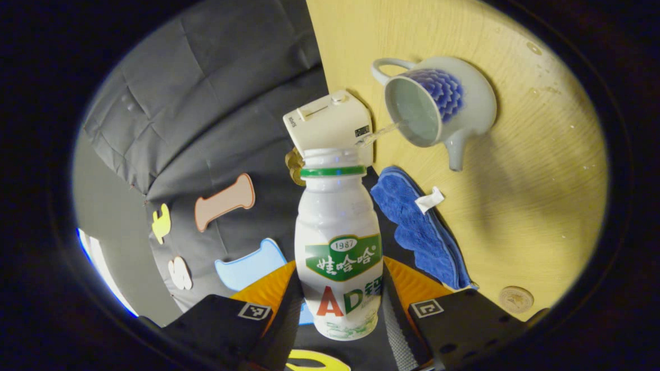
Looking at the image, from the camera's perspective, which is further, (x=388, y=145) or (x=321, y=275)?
(x=388, y=145)

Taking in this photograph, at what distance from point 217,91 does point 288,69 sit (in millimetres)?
243

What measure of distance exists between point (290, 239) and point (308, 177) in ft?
1.33

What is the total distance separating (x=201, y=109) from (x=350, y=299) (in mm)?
651

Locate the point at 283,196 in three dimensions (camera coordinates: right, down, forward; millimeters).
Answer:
(-121, 33, 455)

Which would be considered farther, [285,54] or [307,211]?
[285,54]

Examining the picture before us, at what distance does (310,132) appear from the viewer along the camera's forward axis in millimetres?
304

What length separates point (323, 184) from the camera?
0.294 ft

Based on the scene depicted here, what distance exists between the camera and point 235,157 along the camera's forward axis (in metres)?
0.44

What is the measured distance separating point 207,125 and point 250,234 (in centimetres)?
39.3

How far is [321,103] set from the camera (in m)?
0.32

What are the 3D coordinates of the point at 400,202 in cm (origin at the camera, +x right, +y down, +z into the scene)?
(14.1, 3.8, 33.8)

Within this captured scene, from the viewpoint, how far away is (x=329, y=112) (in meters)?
0.31

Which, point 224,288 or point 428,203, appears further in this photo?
point 224,288

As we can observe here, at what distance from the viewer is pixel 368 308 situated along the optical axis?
0.10 metres

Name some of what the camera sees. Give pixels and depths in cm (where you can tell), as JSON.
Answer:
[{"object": "blue cloth", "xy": [418, 230], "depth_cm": 30.4}, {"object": "wooden table", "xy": [528, 203]}, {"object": "open white teapot", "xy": [460, 109]}, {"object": "round coaster", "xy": [515, 299]}, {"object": "white water bottle", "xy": [339, 230]}]

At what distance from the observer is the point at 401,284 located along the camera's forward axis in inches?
3.46

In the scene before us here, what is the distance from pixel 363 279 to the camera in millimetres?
91
